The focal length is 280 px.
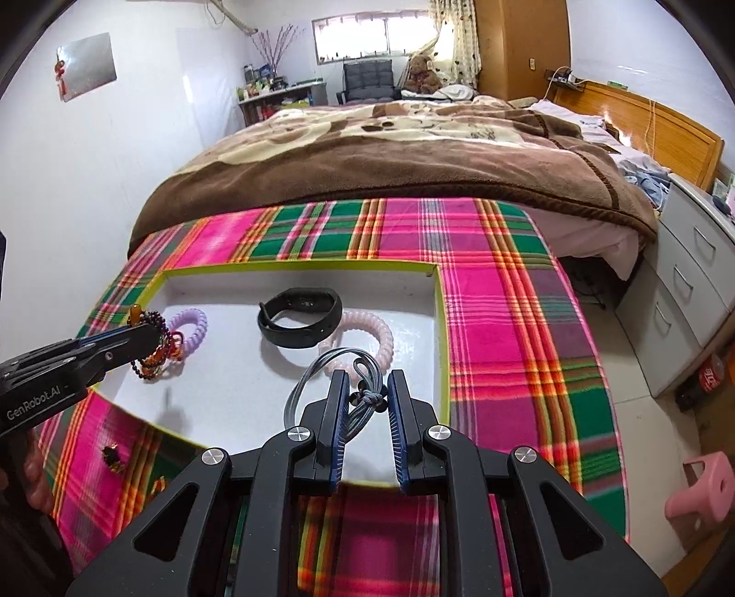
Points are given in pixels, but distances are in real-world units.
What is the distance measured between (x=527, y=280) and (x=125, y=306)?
0.46 metres

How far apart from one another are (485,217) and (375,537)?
32.2cm

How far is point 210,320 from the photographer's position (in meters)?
0.23

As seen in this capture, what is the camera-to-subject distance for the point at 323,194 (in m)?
0.62

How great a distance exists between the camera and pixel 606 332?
71.8cm

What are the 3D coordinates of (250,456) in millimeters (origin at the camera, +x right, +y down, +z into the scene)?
(-33, 43, 69)

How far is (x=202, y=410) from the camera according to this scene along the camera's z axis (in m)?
0.17

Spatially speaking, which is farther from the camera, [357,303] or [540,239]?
[540,239]

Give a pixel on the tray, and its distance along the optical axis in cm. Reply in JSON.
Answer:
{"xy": [222, 390], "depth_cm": 18.1}

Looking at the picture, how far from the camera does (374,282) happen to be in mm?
218

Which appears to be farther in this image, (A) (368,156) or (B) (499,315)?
(A) (368,156)

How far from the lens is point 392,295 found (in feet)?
0.72

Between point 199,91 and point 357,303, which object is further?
point 199,91

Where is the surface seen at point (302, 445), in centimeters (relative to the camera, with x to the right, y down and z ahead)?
(-1.7, 3.8, 7.1)

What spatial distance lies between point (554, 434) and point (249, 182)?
30.57 inches

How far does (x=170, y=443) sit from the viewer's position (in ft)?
0.50

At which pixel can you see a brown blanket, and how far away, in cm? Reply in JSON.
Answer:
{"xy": [390, 152], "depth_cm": 66.6}

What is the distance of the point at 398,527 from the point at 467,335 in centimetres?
13.7

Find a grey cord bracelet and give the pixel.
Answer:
(321, 368)

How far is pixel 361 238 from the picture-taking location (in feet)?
0.94
